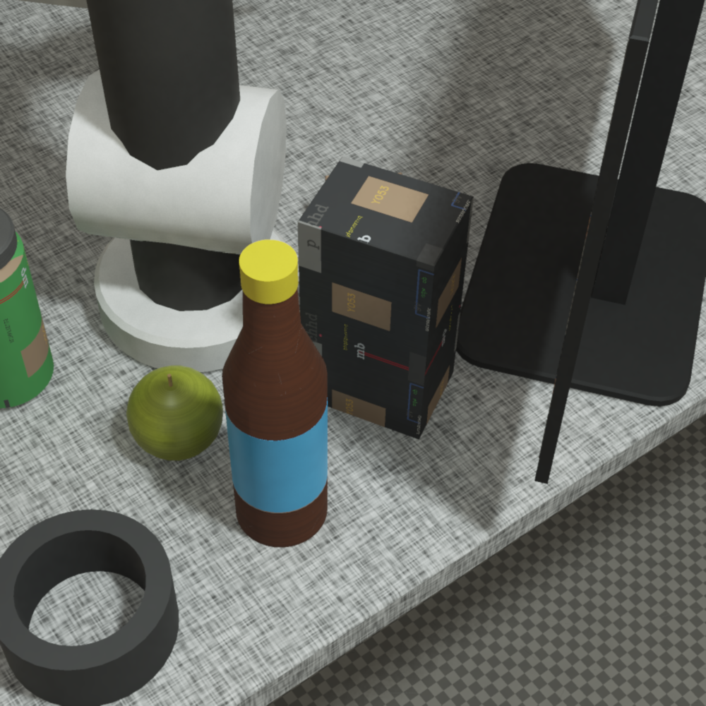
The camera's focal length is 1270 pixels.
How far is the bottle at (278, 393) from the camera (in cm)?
71.5
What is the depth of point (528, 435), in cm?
87.2
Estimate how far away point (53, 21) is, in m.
1.17
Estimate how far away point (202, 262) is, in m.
0.86
